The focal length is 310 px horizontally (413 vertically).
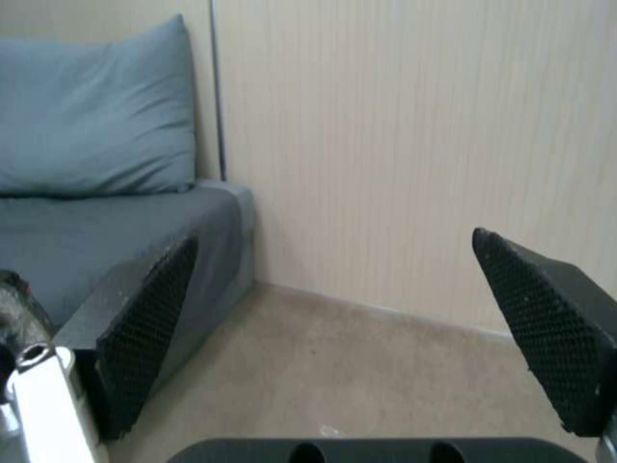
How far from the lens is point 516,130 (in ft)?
2.472

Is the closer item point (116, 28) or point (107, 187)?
point (107, 187)

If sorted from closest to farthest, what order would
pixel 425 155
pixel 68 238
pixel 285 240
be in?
pixel 68 238 < pixel 425 155 < pixel 285 240

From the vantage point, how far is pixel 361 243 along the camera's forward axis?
3.253 feet

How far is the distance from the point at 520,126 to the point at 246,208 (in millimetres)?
778

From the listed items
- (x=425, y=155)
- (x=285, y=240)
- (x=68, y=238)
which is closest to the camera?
(x=68, y=238)

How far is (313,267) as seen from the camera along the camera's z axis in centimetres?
108.4

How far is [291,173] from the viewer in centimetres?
102.1

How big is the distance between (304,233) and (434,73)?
1.727 feet

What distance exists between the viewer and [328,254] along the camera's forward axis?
3.440 feet

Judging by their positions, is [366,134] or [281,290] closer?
[366,134]

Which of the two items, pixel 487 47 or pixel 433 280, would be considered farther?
pixel 433 280

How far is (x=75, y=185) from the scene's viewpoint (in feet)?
2.920

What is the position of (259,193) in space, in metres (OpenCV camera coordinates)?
(-0.168, -0.098, 1.087)

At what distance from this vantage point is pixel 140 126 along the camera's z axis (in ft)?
3.075

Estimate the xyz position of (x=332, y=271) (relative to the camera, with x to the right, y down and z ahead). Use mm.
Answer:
(81, 99, 1059)

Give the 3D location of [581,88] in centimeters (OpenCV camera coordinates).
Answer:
(60.4, -23.8, 68.4)

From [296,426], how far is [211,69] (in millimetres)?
854

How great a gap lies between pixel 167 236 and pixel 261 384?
0.344 m

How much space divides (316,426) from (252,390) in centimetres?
17.5

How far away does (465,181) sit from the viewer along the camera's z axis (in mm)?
828

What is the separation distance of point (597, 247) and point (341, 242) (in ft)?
2.137

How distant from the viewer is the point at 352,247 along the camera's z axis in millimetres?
1007
